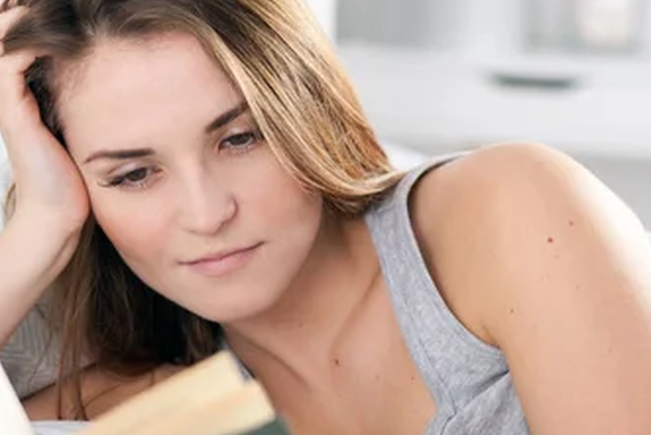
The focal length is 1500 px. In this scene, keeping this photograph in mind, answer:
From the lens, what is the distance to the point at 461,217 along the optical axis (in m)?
1.31

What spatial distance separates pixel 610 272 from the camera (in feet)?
3.86

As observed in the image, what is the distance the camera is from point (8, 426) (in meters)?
0.79

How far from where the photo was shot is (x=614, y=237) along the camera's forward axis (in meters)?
1.21

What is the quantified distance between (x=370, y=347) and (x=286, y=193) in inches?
8.0

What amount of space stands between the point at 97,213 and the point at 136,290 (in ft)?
0.66

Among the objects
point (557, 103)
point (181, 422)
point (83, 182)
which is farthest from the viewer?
point (557, 103)

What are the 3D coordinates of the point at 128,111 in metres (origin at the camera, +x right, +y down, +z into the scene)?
(-0.16, -0.09, 1.24)

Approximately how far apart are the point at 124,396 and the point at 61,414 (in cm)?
7

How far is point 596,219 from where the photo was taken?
3.98ft

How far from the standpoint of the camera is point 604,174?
352cm

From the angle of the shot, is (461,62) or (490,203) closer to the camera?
(490,203)

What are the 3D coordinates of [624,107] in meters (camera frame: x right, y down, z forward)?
(0.62, -0.23, 3.13)

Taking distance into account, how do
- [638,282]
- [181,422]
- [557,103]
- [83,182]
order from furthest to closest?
[557,103] → [83,182] → [638,282] → [181,422]

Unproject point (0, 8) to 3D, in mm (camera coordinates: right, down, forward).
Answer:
(-307, -197, 1415)

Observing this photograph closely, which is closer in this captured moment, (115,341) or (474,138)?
(115,341)

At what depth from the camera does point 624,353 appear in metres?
1.14

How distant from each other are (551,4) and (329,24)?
0.69m

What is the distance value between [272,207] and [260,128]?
0.22ft

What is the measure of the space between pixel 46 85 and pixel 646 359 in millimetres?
598

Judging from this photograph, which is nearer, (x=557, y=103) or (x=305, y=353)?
(x=305, y=353)

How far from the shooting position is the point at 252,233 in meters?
1.26

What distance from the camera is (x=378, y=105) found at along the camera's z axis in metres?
3.28
